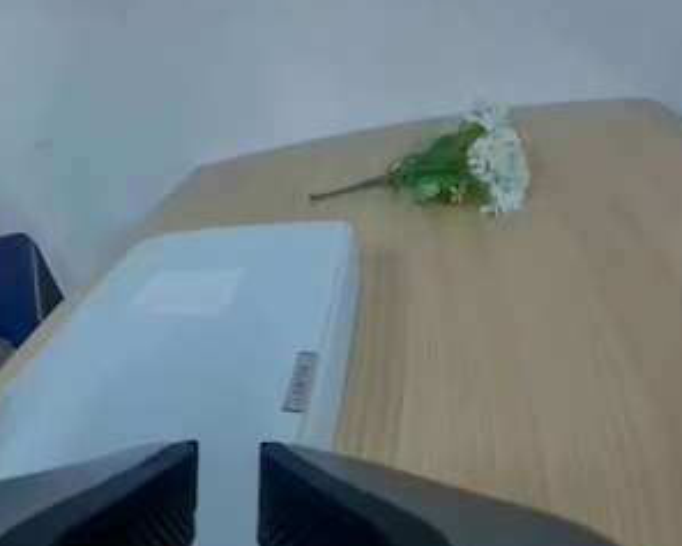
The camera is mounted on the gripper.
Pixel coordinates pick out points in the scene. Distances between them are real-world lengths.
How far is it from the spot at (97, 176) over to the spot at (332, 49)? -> About 699 millimeters.
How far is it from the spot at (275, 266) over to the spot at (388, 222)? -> About 173 millimeters.
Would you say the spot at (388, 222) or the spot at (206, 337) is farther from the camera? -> The spot at (388, 222).
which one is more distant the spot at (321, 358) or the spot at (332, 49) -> The spot at (332, 49).
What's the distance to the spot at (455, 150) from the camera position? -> About 378 millimeters.
